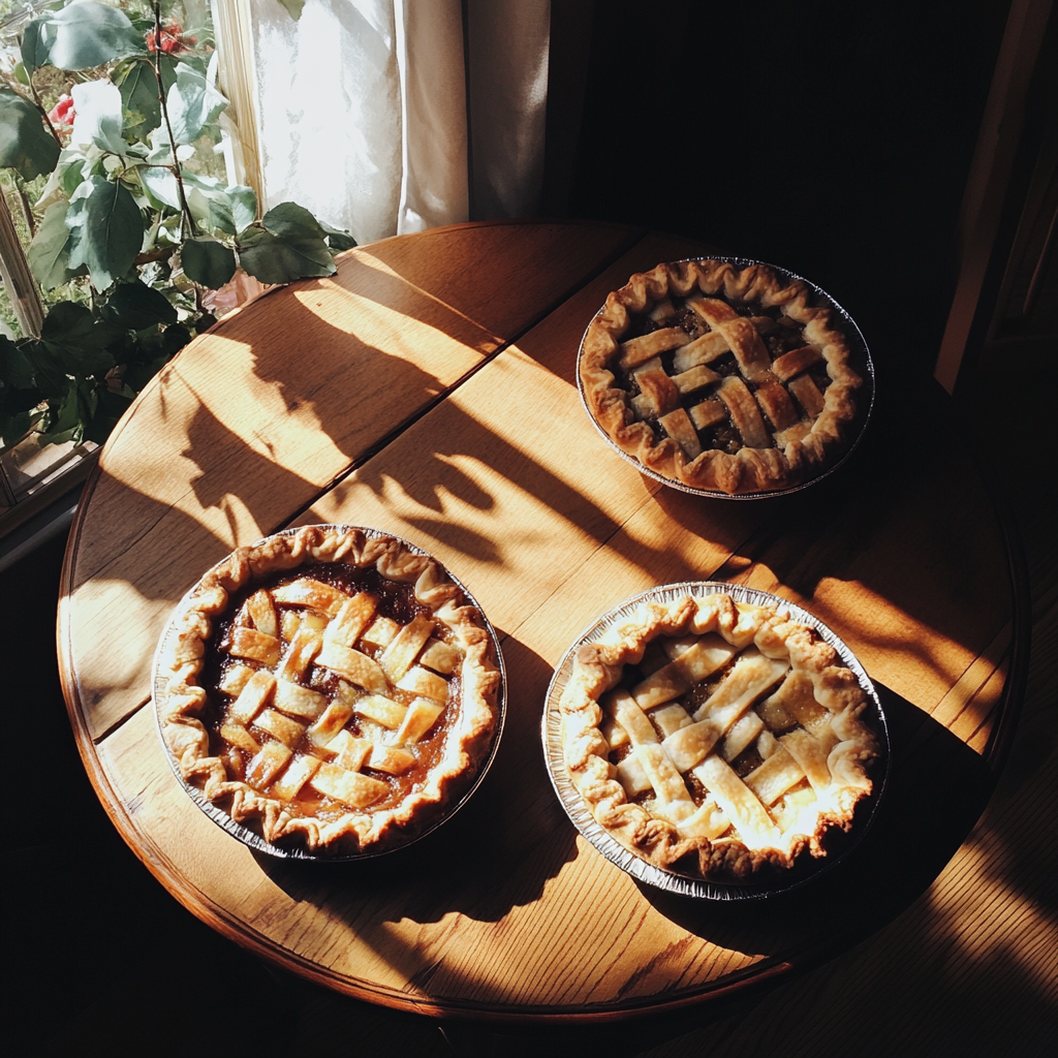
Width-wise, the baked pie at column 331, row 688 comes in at 8.8 inches.
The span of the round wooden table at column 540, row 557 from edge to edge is 26.6 inches.
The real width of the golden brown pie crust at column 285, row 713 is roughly 8.7 inches.
